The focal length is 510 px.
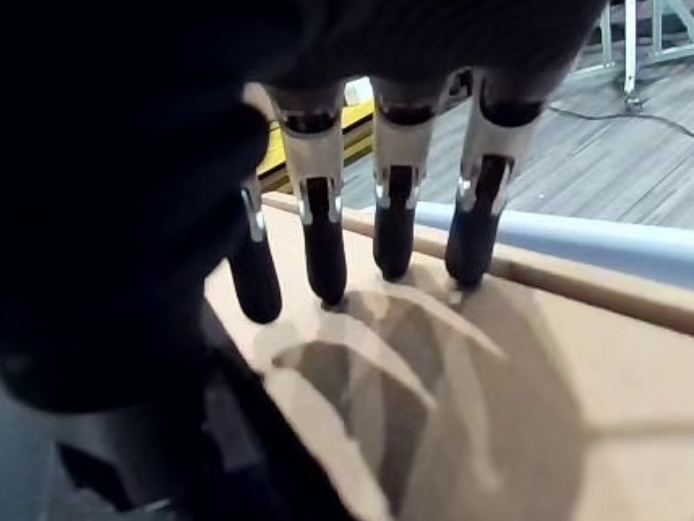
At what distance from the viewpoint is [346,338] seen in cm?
14.6

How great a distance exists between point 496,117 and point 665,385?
65 millimetres

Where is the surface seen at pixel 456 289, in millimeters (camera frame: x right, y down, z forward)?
(32, 9, 150)

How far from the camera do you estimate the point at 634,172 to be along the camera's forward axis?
5.179 feet

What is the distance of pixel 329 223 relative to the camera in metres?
0.14

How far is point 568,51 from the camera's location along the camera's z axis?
9.5 cm

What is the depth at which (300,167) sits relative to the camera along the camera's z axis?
0.13m

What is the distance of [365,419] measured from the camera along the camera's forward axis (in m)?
0.12

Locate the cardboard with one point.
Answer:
(602, 450)

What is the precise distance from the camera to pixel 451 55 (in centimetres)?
9.1

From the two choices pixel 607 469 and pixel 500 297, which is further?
pixel 500 297

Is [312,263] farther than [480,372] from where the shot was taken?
Yes

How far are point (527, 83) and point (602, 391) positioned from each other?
2.50 inches

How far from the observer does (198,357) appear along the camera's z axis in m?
0.10

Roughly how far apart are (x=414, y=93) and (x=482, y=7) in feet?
0.09

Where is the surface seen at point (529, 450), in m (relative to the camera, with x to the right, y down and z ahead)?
(0.036, 0.038, 0.100)

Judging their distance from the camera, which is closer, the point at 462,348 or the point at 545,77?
the point at 545,77
